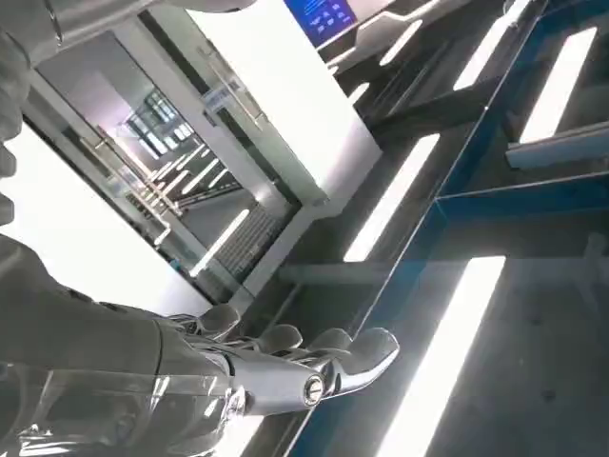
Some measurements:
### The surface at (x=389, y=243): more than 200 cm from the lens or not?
yes

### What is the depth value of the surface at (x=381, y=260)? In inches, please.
roughly 109.2 in

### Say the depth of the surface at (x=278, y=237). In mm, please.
roughly 3627 mm

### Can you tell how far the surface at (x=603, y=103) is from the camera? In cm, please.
roughly 284.8 cm

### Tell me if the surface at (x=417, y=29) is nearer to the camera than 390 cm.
no

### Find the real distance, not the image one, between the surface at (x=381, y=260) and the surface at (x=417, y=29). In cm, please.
roughly 446.6 cm

